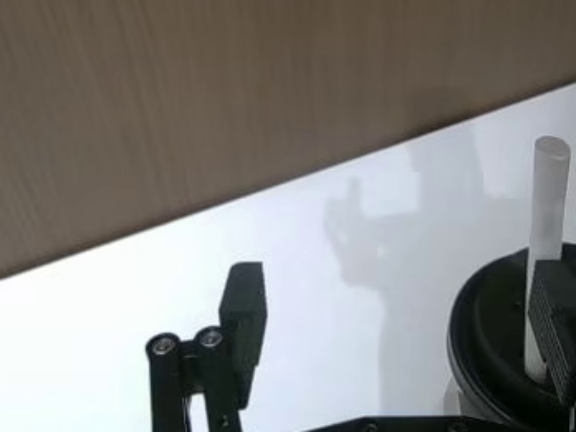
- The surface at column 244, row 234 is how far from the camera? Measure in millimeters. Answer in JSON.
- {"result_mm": 437}
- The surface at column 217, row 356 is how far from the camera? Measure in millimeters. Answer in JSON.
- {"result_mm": 164}
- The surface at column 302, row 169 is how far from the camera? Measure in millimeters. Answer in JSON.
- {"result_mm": 476}
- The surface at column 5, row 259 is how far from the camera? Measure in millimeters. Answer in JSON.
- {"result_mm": 422}
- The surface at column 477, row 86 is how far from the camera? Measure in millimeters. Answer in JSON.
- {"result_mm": 498}
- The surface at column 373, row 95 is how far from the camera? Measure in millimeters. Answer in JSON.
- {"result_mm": 457}
